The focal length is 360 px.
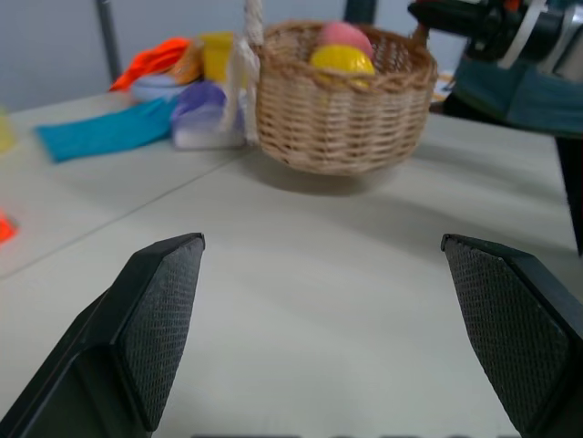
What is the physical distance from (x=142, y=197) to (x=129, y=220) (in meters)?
0.04

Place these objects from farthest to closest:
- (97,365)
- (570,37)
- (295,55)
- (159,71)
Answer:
(159,71), (295,55), (570,37), (97,365)

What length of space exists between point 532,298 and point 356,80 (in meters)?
0.28

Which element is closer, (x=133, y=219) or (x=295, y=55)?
(x=133, y=219)

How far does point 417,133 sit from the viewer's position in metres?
0.37

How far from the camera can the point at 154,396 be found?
0.07 meters

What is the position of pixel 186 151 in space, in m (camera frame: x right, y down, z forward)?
(-0.135, -0.089, 0.462)

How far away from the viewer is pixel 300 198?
37.6 centimetres

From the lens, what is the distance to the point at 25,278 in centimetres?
25.6

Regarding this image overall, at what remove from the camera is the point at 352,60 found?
364 millimetres

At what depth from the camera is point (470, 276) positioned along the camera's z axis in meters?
0.09

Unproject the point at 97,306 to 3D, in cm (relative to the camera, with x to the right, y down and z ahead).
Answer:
(-3.6, 1.6, 6.6)

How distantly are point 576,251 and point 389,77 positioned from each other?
237 millimetres

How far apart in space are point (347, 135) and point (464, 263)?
0.26 metres

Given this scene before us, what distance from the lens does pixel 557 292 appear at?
66 mm

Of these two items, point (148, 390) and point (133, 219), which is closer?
point (148, 390)

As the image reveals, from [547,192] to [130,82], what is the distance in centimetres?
68.4

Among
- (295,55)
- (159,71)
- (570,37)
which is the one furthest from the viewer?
(159,71)

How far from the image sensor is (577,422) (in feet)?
0.19

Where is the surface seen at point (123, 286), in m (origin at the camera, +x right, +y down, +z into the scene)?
(-0.032, 0.012, 0.067)

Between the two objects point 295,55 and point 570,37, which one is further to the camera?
point 295,55

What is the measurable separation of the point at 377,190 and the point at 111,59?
769mm

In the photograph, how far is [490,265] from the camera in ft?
0.26
